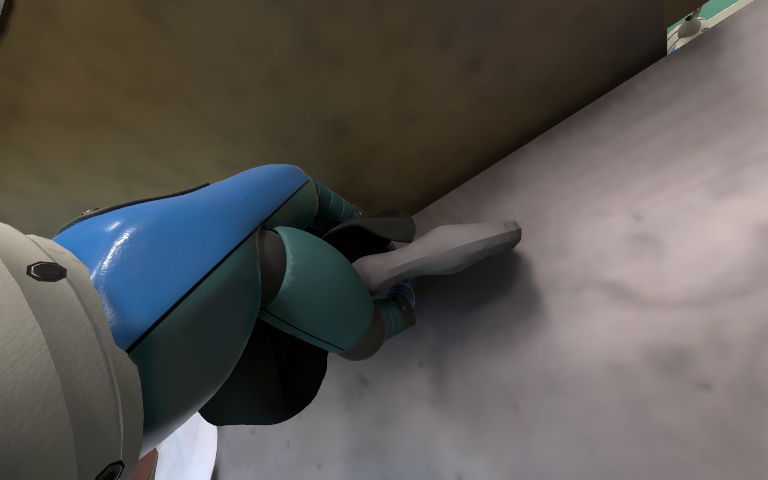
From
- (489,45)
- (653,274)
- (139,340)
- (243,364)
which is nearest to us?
(139,340)

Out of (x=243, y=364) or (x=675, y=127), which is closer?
(x=243, y=364)

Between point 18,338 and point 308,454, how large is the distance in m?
0.189

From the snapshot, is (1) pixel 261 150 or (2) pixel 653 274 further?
(1) pixel 261 150

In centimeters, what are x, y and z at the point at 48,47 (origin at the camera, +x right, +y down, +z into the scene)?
(-13.2, -7.6, 12.0)

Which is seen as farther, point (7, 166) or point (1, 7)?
point (7, 166)

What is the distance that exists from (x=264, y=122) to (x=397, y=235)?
0.098 metres

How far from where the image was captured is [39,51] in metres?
0.121

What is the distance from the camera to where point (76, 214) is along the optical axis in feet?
0.607

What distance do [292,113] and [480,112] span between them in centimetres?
10.2

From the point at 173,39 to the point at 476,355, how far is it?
18.8 centimetres

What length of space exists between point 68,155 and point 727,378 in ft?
0.938

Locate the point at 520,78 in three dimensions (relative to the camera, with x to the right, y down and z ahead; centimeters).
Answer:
(7.1, -8.4, 15.9)

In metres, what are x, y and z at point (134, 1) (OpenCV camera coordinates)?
(-0.092, -0.088, 0.113)

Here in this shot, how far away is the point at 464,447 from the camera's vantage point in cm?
13.2

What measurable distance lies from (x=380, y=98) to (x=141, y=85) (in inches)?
4.24

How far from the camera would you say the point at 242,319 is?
0.227 ft

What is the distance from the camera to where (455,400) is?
142 mm

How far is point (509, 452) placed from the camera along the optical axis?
12.1 centimetres

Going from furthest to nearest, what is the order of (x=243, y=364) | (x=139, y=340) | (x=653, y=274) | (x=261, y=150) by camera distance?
(x=261, y=150)
(x=653, y=274)
(x=243, y=364)
(x=139, y=340)

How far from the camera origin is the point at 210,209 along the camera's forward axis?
0.238 feet

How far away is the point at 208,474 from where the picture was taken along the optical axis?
234mm

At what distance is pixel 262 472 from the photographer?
20.1cm
